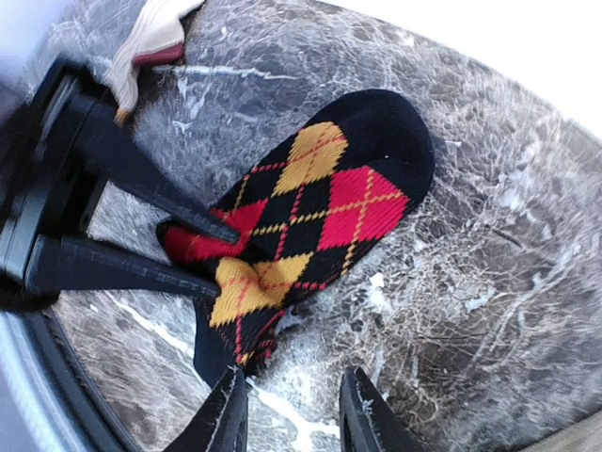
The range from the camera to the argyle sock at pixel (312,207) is fifteen centimetres.
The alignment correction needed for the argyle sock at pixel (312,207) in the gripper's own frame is one centimetre right and three centimetres up.
